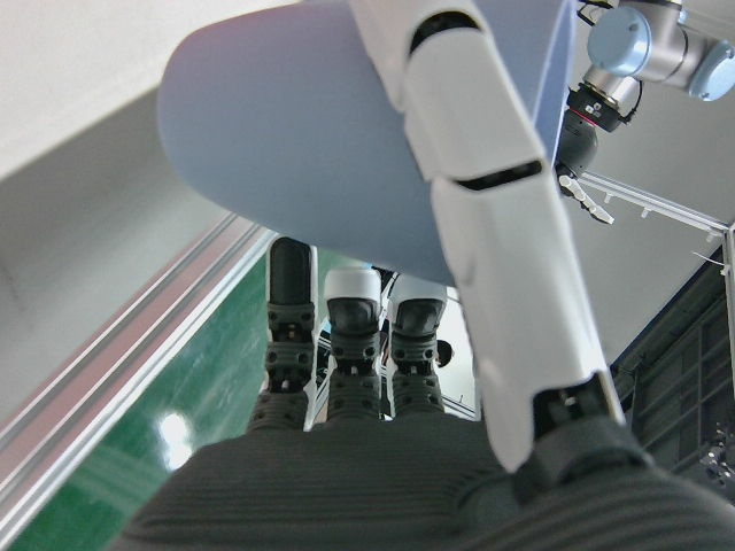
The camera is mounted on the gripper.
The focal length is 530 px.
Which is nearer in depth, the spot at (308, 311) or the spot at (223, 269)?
Closer: the spot at (308, 311)
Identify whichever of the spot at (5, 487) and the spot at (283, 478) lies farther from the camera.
The spot at (5, 487), I'd say.
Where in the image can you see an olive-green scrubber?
I can't answer that: there isn't an olive-green scrubber in the photo.
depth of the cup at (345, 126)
Roughly 12.1 cm.
